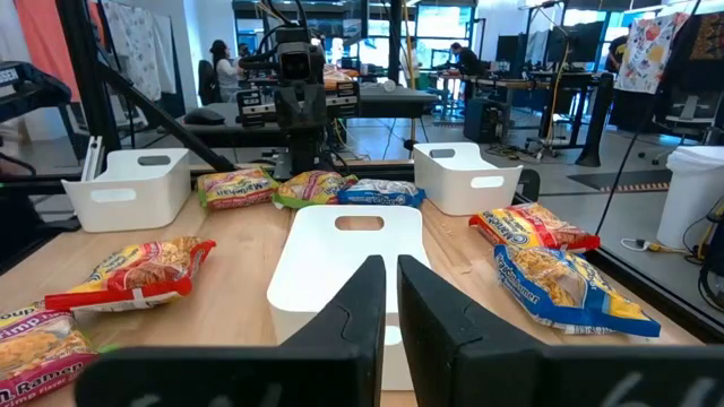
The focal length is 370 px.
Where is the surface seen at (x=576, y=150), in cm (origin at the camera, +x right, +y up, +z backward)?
(274.0, 70.1, -458.9)

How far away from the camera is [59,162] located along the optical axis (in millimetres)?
3766

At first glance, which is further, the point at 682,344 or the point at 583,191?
the point at 583,191

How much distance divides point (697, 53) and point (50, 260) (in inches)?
199.48

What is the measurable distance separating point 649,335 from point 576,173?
13.013ft

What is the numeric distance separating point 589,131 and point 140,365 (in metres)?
4.819

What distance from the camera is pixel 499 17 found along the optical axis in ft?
14.285

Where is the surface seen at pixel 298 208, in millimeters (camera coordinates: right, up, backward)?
(-102, -3, -618)

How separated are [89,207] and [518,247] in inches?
22.61

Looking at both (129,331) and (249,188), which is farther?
(249,188)

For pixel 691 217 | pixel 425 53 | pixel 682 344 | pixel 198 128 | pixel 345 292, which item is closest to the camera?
pixel 345 292

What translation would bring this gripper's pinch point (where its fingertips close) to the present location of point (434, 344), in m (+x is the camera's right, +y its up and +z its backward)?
(0.005, -0.010, 0.034)

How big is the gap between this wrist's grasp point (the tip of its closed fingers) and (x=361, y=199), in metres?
0.495

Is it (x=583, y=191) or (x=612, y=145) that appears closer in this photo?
(x=583, y=191)

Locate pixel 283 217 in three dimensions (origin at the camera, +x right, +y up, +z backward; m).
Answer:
(-0.120, -0.018, -0.588)

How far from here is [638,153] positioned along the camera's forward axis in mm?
4367

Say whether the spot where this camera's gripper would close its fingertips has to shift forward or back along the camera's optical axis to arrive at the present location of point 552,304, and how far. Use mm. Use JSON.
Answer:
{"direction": "forward", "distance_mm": 221}

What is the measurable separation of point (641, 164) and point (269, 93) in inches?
189.39

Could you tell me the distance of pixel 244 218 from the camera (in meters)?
0.581

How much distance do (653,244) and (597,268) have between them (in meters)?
2.476

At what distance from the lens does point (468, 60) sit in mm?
4275

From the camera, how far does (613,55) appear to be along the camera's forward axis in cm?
392.1

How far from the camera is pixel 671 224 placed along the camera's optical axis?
2.328 m

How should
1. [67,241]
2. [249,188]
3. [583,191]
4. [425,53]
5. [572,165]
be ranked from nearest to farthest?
[67,241] → [249,188] → [583,191] → [572,165] → [425,53]

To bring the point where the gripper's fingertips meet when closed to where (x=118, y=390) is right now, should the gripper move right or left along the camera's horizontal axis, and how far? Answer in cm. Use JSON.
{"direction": "left", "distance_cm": 3.4}

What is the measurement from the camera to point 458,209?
599mm

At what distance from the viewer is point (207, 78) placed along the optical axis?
356.6 centimetres
